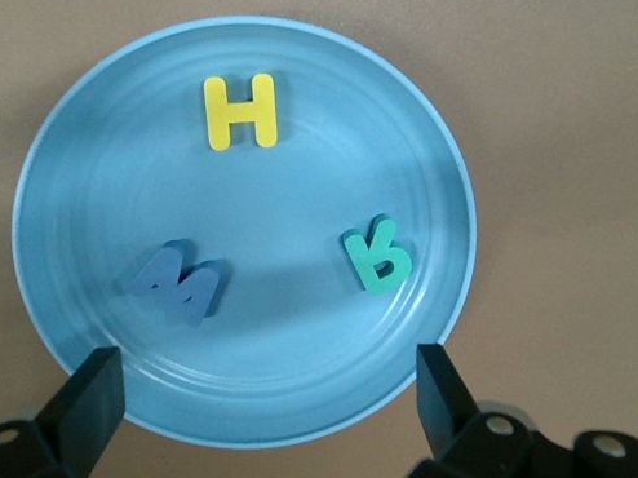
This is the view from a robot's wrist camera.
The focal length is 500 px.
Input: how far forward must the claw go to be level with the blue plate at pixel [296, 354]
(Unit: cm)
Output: Roughly 7.9 cm ahead of the tips.
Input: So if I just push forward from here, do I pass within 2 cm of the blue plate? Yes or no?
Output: No.
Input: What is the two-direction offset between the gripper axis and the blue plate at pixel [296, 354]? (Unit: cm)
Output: The gripper should go 0.8 cm right and 4.1 cm down.
